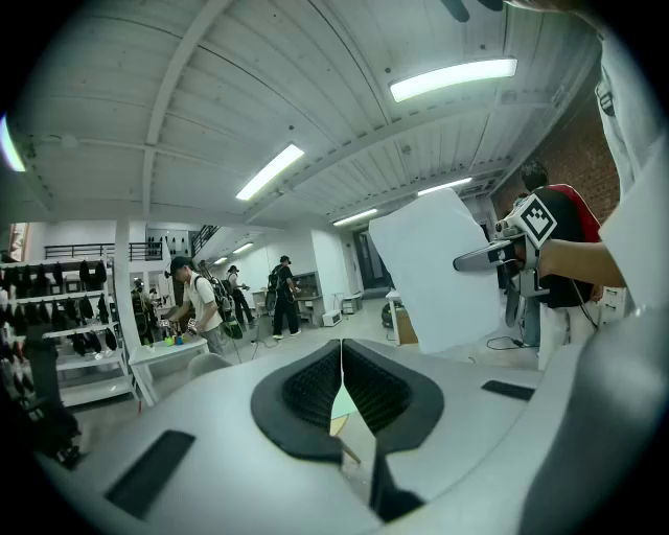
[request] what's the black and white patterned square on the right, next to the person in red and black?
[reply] It looks like a fiducial marker tag.
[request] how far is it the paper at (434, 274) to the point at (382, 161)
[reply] 2.74 metres
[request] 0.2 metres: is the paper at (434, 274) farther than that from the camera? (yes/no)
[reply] yes
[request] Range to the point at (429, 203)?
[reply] 0.28 metres
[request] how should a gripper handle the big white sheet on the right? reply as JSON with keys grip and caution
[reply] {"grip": "pinch lightly near an edge", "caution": "move slowly so it doesn't crease or tear"}
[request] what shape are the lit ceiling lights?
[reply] They are long, narrow rectangles.
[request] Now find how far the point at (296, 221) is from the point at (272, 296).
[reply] 2.04 metres
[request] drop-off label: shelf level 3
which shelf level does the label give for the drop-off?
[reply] The label gives shelf level 3.
